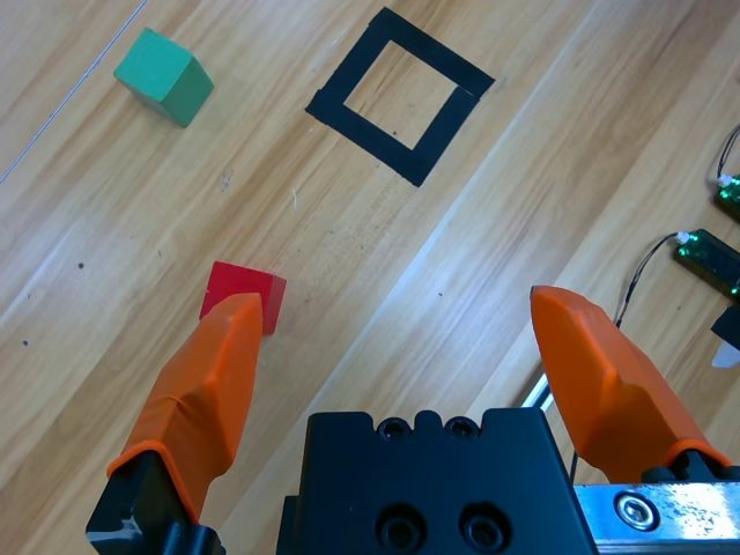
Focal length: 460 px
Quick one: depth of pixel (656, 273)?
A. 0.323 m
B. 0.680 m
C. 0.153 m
A.
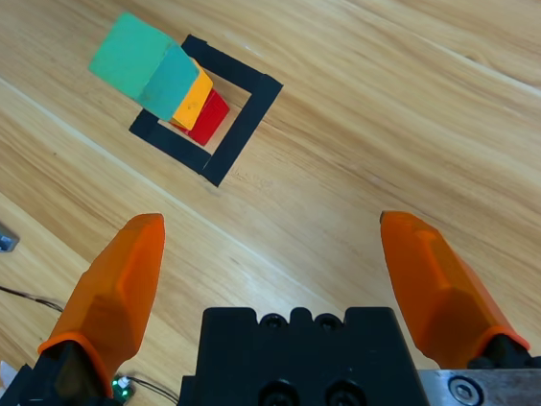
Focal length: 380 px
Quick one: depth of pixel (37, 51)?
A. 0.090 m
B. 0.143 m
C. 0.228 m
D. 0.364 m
D.
